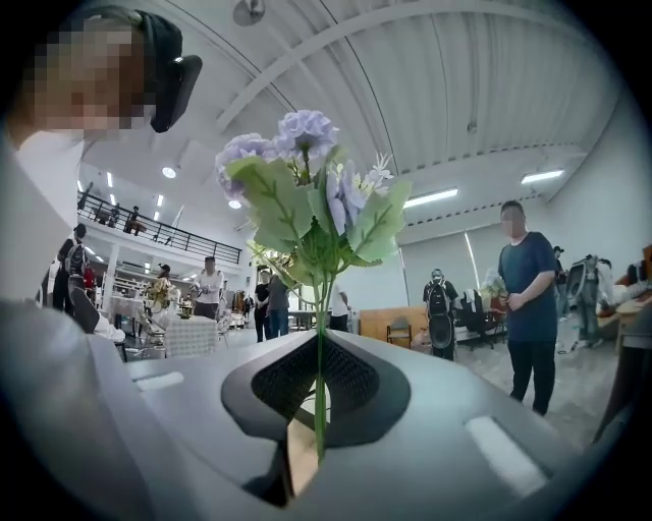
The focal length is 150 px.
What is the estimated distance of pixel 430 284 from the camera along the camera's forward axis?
207.0 cm

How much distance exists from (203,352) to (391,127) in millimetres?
3466

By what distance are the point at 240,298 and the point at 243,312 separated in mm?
686

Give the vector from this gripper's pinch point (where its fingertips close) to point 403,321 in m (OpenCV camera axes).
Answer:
(1.693, 1.349, 2.834)

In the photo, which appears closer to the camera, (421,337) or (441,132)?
(441,132)

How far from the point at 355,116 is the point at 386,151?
62.1 centimetres

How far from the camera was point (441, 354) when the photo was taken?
1645 mm

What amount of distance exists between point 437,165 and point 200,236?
26.876 feet

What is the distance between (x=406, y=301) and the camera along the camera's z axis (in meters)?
3.247

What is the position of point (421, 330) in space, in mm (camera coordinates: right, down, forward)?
(1966, 1528, 2670)

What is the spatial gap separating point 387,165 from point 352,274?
9.334 ft

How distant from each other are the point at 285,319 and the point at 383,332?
2.179 m

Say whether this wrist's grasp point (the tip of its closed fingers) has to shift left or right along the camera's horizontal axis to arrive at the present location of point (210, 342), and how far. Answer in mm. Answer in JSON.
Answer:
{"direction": "left", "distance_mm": 1478}

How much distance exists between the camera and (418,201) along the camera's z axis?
2039 mm

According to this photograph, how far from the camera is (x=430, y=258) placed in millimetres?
3281

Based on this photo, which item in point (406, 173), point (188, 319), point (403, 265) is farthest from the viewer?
point (403, 265)

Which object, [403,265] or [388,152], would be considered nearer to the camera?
[388,152]

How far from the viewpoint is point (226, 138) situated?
1.168 metres

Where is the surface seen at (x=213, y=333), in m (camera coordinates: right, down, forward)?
(-1.472, 1.026, 1.641)

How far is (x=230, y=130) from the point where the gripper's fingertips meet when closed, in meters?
1.962

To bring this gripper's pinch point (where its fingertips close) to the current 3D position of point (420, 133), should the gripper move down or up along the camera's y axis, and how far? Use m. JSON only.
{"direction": "up", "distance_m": 1.467}

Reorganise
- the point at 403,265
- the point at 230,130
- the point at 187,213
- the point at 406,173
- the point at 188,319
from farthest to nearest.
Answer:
1. the point at 187,213
2. the point at 403,265
3. the point at 406,173
4. the point at 188,319
5. the point at 230,130

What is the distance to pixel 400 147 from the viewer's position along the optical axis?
1546 mm

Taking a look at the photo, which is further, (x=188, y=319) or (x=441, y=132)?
(x=188, y=319)

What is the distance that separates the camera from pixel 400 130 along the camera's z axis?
1.337 metres

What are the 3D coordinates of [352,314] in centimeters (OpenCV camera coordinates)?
(67.9, 144.7, 358.0)

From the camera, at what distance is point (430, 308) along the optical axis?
1.904 metres
